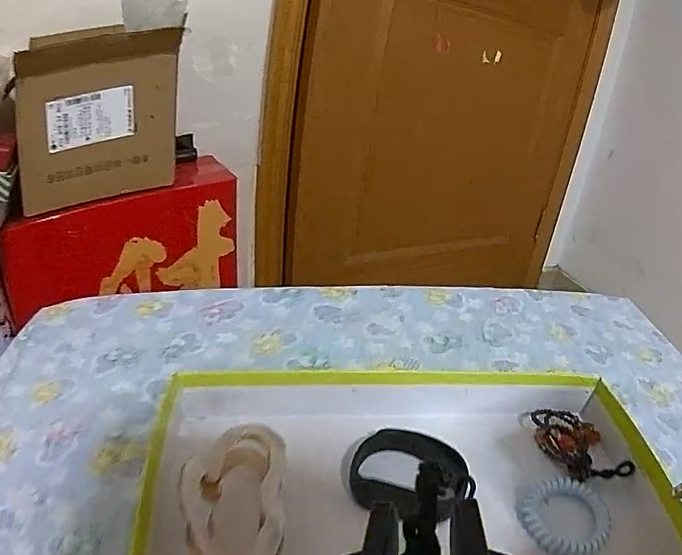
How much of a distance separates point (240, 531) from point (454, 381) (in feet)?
0.532

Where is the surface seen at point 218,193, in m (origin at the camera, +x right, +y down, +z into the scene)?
(-0.196, -0.139, 0.768)

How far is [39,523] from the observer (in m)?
0.206

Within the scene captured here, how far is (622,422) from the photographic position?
26.6 centimetres

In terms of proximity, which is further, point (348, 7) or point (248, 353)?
point (348, 7)

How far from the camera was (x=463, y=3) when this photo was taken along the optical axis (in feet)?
3.007

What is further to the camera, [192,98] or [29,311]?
[192,98]

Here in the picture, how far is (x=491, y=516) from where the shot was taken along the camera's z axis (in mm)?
230

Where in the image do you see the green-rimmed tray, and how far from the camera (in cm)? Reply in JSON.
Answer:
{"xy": [152, 471], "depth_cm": 21.5}

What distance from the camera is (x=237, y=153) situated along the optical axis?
36.26 inches

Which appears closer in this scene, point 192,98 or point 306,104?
point 192,98

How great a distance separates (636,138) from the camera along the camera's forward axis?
119.1 centimetres

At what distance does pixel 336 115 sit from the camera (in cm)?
93.6

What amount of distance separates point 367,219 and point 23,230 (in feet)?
2.329

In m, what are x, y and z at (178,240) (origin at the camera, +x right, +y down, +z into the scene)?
(-0.262, -0.068, 0.770)

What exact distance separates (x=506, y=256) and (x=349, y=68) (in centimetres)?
75.9

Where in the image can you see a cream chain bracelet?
[234, 507]

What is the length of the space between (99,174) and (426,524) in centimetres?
71.2

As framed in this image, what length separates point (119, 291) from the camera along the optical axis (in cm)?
74.6
